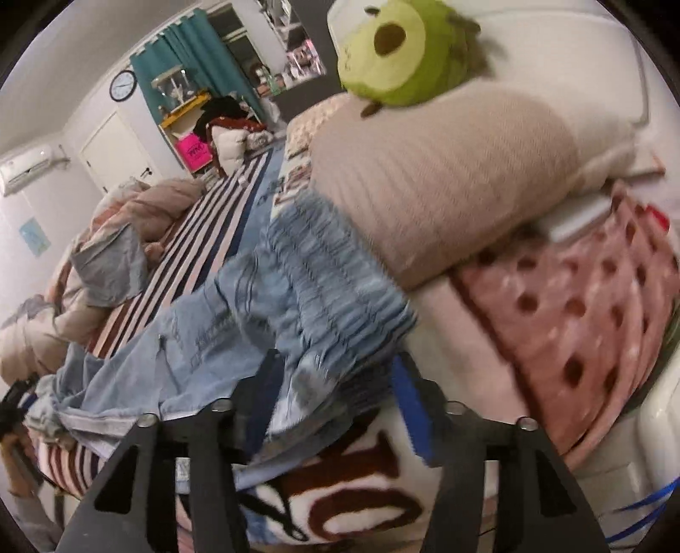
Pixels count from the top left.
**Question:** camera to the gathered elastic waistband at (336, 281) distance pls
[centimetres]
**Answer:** 16.1 centimetres

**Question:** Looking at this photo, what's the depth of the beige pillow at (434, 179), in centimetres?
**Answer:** 17.8 centimetres

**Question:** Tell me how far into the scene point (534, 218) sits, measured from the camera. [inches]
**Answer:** 6.7 inches

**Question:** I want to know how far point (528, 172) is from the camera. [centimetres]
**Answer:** 15.1 centimetres

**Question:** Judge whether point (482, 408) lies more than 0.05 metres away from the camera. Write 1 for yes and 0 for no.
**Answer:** 1

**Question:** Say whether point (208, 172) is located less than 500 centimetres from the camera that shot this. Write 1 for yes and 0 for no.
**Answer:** 1

